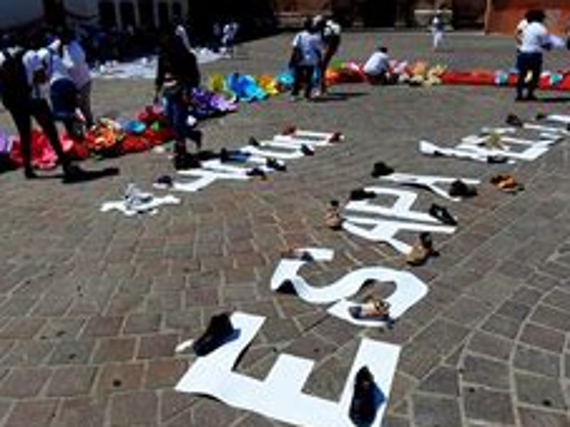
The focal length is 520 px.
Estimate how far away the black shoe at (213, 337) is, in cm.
314.3
